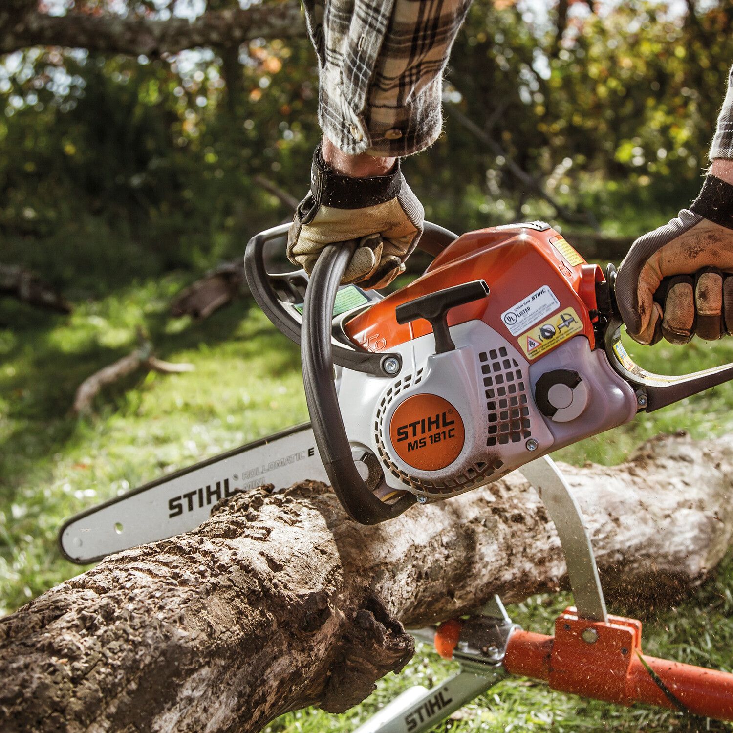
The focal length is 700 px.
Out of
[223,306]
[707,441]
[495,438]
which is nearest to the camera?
[495,438]

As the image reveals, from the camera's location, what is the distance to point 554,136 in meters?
7.58

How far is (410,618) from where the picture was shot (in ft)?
5.49

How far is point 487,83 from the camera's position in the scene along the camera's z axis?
7156 mm

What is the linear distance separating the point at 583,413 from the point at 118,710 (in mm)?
1005

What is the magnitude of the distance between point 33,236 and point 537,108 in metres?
5.81

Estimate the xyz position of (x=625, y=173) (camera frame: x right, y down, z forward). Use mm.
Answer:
(3043, -2269, 8180)

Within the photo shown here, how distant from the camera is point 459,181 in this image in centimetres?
723

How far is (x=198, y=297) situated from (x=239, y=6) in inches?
93.0

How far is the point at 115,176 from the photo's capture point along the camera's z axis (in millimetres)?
8047

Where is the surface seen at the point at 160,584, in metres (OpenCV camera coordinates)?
(-0.35, 0.37, 1.18)

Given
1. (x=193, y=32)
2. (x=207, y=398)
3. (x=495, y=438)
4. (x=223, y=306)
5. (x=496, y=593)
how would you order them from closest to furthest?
(x=495, y=438) < (x=496, y=593) < (x=207, y=398) < (x=193, y=32) < (x=223, y=306)

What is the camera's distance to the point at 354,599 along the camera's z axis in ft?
4.62

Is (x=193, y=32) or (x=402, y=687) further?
(x=193, y=32)

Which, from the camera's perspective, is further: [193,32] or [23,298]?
[23,298]

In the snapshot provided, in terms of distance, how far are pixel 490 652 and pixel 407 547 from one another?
37 centimetres

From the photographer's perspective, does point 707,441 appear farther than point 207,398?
No

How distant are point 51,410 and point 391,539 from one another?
3.34 m

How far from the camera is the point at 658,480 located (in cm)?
230

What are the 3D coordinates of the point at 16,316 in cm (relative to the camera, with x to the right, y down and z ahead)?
(-310, -44, 619)

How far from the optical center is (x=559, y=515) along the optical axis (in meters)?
1.65

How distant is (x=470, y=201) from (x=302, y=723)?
235 inches

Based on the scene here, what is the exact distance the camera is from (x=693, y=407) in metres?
3.39
